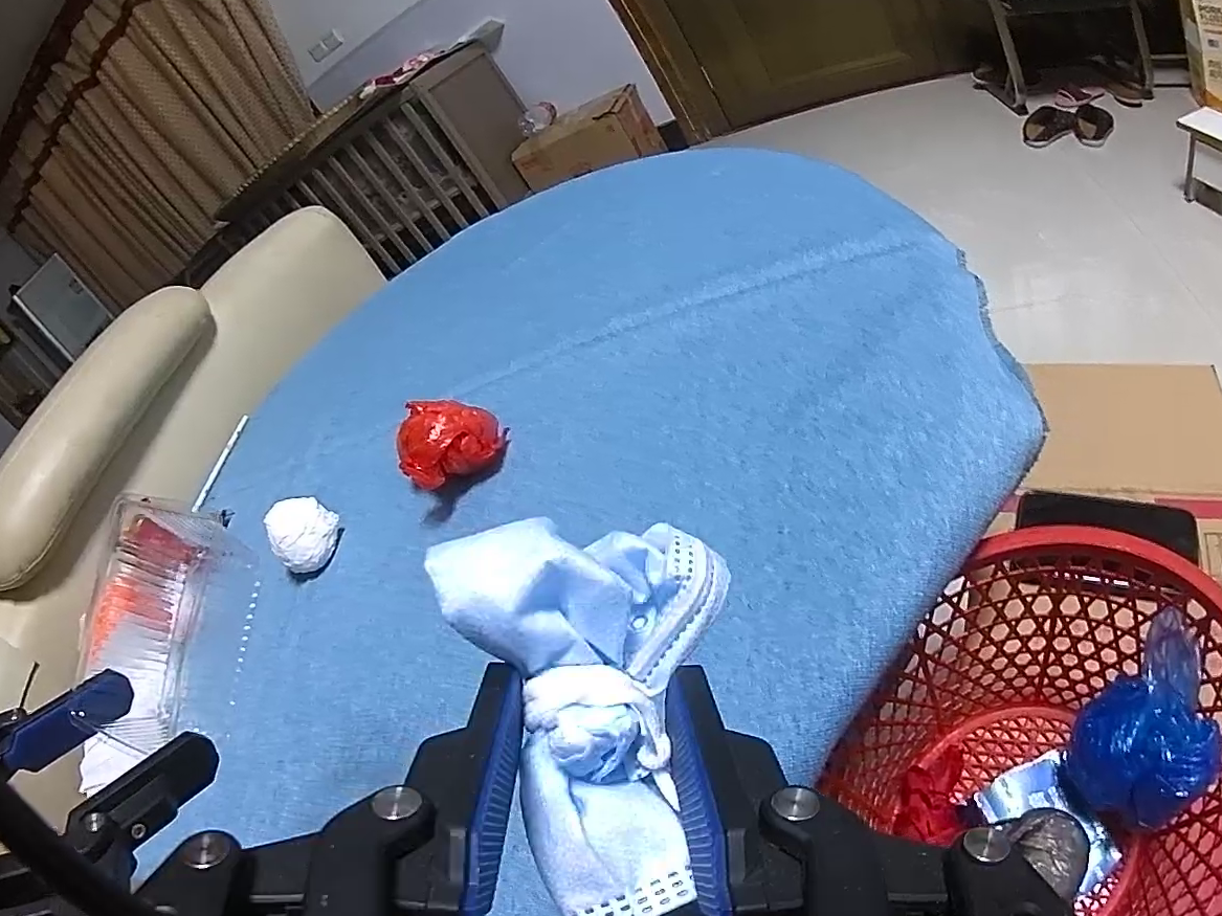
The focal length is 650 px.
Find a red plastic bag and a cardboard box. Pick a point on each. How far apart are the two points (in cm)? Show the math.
Red plastic bag: at (445, 441), depth ≈ 38.2 cm
Cardboard box: at (614, 129), depth ≈ 197.6 cm
Difference across the image ≈ 130.7 cm
Depth difference = 197.6 - 38.2 = 159.4 cm
Distance = √(difference across the image² + depth difference²) = √(130.7² + 159.4²) = 206.1 cm
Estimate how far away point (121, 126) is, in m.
2.338
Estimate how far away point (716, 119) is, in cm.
226.4
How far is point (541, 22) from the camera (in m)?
2.005
